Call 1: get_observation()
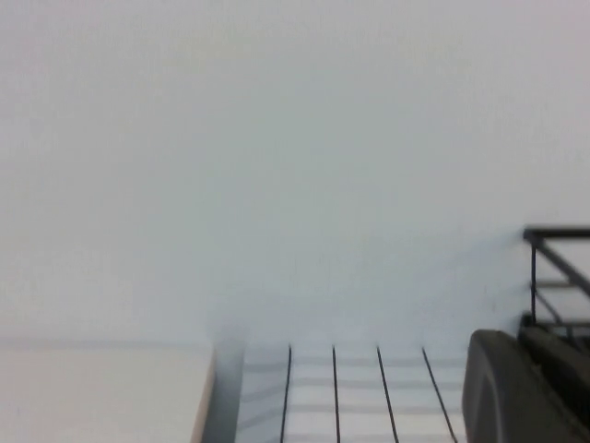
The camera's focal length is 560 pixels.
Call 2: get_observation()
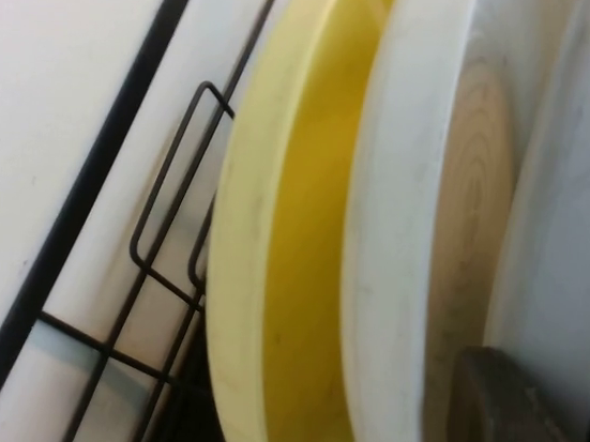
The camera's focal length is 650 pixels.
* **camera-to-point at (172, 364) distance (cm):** 28.7
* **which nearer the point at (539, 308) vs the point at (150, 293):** point at (539, 308)
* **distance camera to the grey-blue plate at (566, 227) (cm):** 9.8
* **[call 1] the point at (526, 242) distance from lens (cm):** 55.2
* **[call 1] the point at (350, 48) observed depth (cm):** 49.5
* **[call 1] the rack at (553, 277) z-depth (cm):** 56.1
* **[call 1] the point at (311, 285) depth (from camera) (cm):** 56.8
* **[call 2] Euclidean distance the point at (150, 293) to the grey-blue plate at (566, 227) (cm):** 20.1
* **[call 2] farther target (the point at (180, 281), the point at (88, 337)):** point at (180, 281)
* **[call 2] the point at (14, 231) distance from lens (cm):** 20.2
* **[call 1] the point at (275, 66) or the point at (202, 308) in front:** point at (275, 66)
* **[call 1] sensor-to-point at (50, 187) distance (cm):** 54.0
